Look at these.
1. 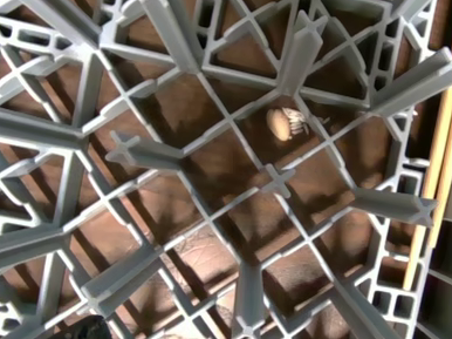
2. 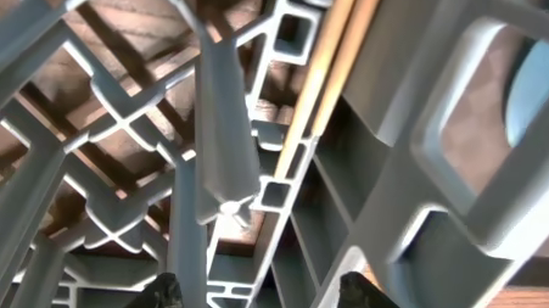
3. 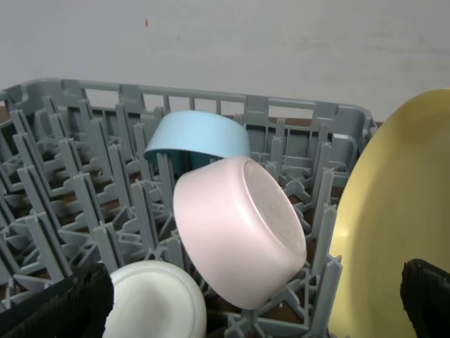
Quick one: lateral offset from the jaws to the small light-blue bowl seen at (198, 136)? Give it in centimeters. Left by 4.7cm.
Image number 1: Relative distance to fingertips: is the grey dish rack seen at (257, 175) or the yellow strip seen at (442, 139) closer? The grey dish rack.
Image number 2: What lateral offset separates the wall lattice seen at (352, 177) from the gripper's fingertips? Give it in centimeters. Right by 3.7cm.
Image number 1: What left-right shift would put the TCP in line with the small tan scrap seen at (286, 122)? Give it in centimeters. Right by 0.3cm.
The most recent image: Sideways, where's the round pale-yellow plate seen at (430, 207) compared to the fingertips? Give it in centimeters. Right by 11.9cm.
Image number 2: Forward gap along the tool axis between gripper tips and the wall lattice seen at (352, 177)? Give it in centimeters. 5.8cm.
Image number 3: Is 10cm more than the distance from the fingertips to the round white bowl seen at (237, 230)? Yes.
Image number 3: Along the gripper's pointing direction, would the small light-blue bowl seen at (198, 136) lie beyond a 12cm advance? Yes.
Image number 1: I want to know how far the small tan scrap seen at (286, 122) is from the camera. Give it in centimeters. 21.8cm.
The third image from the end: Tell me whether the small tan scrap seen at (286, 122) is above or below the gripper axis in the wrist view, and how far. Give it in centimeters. Up by 1.6cm.
